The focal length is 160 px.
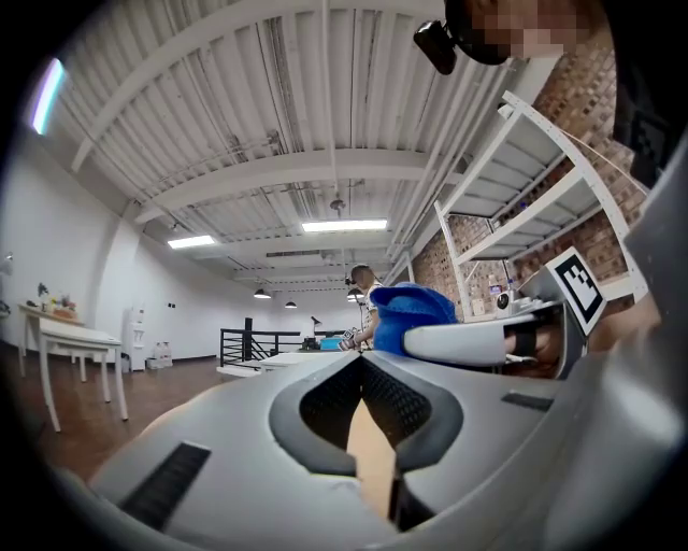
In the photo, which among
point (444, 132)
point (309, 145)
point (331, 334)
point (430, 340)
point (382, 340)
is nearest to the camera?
point (430, 340)

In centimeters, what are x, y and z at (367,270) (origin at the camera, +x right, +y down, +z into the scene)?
(13.5, -0.7, 152.9)

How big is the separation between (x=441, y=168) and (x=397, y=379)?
214.7 centimetres

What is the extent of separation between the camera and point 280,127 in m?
1.267

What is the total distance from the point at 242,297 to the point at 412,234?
15.950 ft

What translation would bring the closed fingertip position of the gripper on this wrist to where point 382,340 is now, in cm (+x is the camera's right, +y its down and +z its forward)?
(1.6, 0.3, 1.6)

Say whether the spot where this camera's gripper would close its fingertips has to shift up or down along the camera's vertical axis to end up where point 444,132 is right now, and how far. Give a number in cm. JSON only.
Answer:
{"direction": "up", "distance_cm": 142.7}

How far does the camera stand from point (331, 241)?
3.112 m

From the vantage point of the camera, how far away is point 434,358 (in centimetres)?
9.4

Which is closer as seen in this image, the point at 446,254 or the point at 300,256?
the point at 446,254

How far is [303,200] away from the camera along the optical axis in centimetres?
233.3

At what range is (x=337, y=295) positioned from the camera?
441.3cm

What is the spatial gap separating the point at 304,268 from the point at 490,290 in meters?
4.015

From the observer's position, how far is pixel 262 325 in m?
4.108

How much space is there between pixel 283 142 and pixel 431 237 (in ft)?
8.363

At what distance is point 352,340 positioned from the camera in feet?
4.249

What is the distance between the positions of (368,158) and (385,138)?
0.340 m

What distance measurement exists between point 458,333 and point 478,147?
2.368 meters

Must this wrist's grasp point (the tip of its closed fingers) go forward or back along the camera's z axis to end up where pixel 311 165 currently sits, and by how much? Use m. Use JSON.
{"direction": "forward", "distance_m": 1.399}

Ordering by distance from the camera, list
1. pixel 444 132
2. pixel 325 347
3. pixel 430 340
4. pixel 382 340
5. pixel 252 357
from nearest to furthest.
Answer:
pixel 430 340 → pixel 382 340 → pixel 444 132 → pixel 325 347 → pixel 252 357

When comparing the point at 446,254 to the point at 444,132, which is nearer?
the point at 444,132

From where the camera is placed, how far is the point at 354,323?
13.693 feet

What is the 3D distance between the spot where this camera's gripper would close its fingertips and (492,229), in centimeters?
179.4

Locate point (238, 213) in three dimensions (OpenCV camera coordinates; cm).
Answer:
(-196.5, -99.1, 235.8)

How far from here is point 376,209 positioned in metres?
2.595

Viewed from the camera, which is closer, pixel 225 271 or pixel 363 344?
pixel 363 344

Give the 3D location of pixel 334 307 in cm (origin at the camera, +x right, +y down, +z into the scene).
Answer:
(-48.7, 97.1, 431.6)
